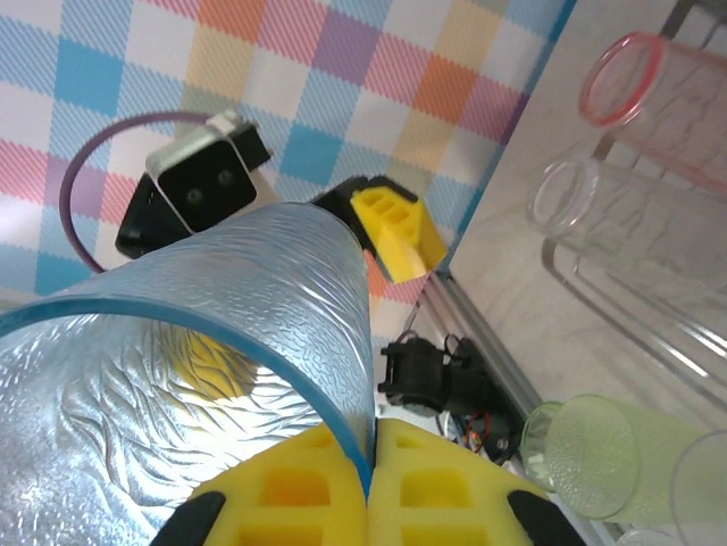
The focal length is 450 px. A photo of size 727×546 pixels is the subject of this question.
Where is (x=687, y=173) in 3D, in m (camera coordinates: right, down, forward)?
(0.281, -0.086, 0.376)

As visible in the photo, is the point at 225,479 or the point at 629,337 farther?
the point at 629,337

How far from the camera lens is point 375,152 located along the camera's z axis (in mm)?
763

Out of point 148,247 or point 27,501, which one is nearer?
point 27,501

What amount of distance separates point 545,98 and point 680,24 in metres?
0.313

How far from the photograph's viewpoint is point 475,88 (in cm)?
74.2

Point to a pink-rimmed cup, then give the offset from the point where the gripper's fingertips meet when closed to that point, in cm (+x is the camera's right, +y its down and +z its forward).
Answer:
(625, 80), offset (17.3, -16.2, 19.7)

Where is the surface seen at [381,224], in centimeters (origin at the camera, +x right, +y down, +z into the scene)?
(1.1, -2.5, 22.3)

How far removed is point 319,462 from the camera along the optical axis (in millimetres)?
72

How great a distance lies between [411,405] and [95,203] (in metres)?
0.605

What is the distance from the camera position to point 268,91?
2.290ft

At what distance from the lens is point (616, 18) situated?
1.826 feet

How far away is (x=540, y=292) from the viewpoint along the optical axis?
55.9cm

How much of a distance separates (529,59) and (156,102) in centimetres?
60.7

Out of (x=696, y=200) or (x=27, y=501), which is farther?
(x=696, y=200)

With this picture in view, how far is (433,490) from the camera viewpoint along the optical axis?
0.071 metres

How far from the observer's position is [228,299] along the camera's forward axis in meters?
0.080

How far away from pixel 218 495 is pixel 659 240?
0.471 m
